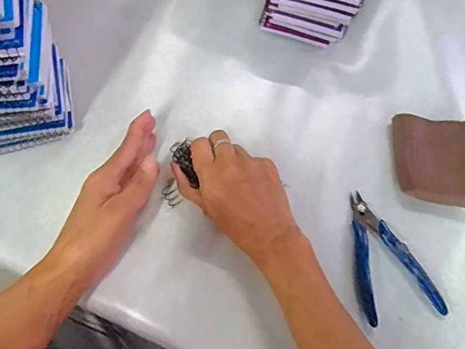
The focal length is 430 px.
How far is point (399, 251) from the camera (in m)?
0.386
